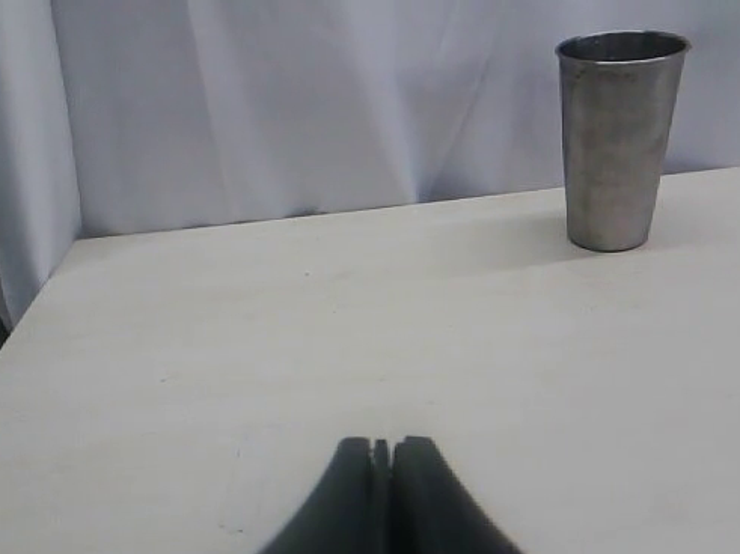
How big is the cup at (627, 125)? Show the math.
Physical span ~ 15.8 cm
Edges: (622, 32), (634, 247)
Span in the image = sqrt((634 - 622)**2 + (247 - 32)**2) = 215 px
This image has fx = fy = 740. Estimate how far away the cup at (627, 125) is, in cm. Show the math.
Depth = focal length * physical span / span in the image = 740 * 15.8 / 215 = 54.4 cm
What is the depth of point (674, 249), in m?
0.560
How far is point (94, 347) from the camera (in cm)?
52.5
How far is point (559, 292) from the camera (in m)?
0.525
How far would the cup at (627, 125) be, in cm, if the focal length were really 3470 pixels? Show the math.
Depth = focal length * physical span / span in the image = 3470 * 15.8 / 215 = 255.0 cm
